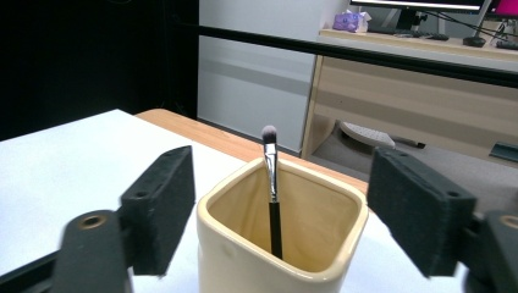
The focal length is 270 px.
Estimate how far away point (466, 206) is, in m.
0.066
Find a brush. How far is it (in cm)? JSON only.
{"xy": [275, 227], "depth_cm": 16.9}
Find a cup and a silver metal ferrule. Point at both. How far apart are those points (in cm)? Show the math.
Cup: pixel (324, 210), depth: about 18.3 cm
Silver metal ferrule: pixel (270, 148), depth: about 18.9 cm
Difference in the image plane: about 5.7 cm
Depth difference = 18.9 - 18.3 = 0.6 cm
Straight-line distance = sqrt(difference in the image plane^2 + depth difference^2) = sqrt(5.7^2 + 0.6^2) = 5.7 cm
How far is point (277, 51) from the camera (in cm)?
139.6
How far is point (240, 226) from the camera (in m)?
0.194
